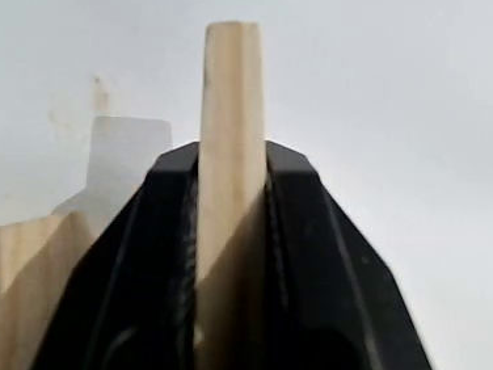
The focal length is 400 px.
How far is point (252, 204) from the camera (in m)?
0.071
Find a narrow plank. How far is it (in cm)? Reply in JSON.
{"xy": [231, 151], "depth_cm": 7.6}
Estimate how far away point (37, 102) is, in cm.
11.9
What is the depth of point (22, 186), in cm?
10.9
